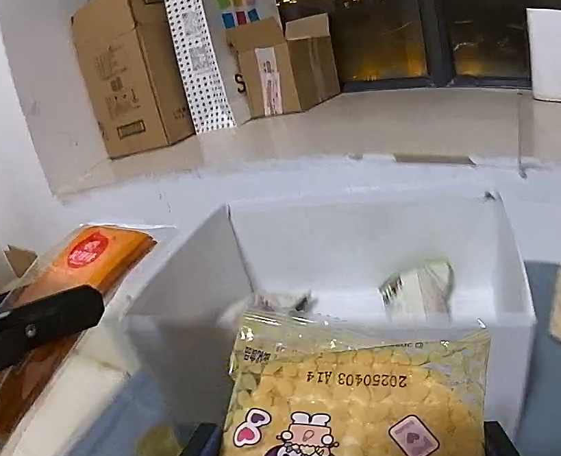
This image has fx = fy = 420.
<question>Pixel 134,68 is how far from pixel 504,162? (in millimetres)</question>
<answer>744 millimetres</answer>
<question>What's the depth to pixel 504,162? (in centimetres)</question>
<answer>40.2 centimetres</answer>
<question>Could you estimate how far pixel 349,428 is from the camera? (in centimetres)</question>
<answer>9.4 centimetres</answer>
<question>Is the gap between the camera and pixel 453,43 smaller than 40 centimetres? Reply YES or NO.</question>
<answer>NO</answer>
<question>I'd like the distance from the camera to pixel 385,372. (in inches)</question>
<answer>4.2 inches</answer>
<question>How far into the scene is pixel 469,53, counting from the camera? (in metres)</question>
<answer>0.847 metres</answer>
